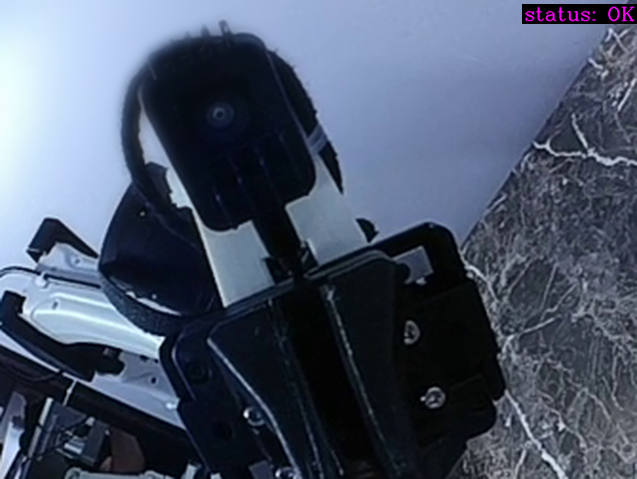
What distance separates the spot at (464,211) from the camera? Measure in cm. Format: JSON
{"value_cm": 83}
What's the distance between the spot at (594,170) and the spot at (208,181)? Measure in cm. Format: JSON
{"value_cm": 49}
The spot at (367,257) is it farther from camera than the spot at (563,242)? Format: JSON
{"value": false}
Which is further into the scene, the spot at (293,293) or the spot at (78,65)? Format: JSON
{"value": "spot at (78,65)"}
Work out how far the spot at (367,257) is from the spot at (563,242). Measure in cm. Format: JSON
{"value_cm": 43}
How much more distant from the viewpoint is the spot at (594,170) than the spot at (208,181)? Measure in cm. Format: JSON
{"value_cm": 39}
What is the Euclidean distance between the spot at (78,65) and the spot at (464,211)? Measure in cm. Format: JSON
{"value_cm": 52}
